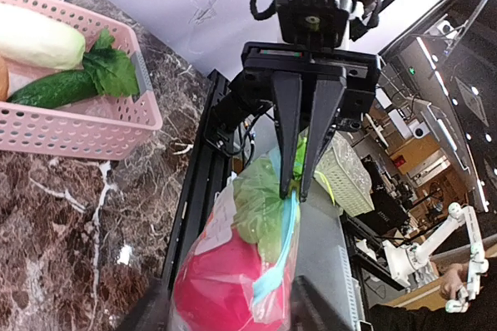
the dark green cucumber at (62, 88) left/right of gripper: left
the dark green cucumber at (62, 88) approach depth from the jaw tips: 241 millimetres
